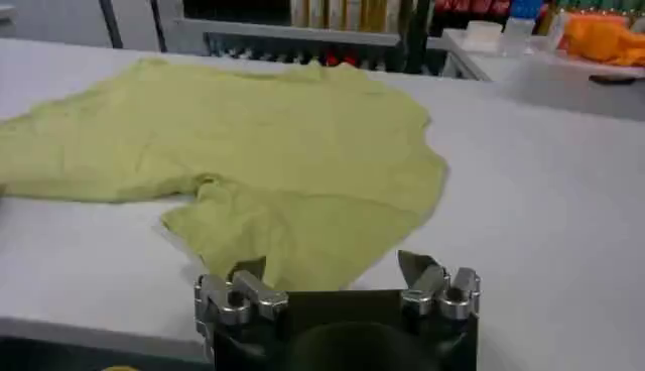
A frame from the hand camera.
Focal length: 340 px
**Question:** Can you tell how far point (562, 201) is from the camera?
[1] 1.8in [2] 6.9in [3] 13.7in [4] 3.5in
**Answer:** 3

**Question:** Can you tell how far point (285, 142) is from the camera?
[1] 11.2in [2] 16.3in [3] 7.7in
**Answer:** 2

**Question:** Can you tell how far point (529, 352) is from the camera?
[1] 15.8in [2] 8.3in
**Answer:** 2

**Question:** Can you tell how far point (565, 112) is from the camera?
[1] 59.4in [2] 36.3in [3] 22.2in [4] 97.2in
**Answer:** 3

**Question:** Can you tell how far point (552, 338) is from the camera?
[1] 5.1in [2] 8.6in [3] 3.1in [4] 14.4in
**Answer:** 2

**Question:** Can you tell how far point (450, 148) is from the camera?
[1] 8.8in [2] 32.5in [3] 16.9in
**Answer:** 3

